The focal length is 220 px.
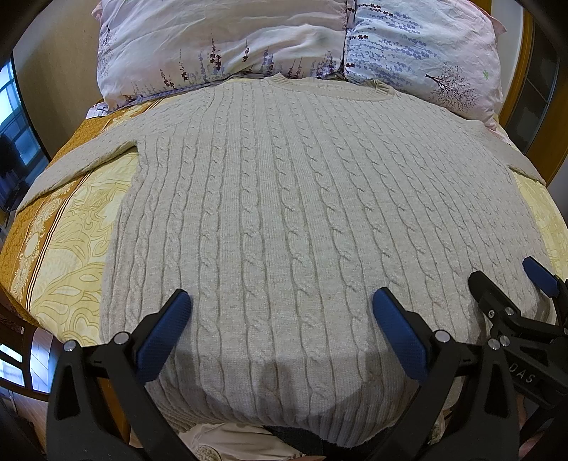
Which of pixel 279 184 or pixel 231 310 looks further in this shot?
pixel 279 184

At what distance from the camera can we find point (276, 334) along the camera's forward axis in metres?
0.101

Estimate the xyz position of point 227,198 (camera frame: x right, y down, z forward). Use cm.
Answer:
(-3.9, -2.3, 14.7)

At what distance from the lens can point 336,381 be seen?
8.7cm

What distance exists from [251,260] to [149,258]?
6.7 centimetres

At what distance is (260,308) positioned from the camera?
0.354 feet

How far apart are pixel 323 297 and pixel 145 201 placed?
147mm

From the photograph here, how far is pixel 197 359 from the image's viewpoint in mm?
91

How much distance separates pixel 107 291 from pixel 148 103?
38.1 centimetres

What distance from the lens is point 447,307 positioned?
0.337ft

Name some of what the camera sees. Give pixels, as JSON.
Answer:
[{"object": "window", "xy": [14, 135]}, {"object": "yellow patterned bedspread", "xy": [67, 241]}, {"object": "beige cable-knit sweater", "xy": [284, 220]}]

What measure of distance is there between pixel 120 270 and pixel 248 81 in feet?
1.078

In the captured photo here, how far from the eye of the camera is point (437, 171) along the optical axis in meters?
0.175

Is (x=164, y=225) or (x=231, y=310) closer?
(x=231, y=310)

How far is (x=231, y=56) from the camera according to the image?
10.97 inches

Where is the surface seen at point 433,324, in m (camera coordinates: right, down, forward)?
(0.089, 0.055, 0.098)

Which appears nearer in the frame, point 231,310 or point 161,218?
point 231,310

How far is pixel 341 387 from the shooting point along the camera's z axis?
0.085 m
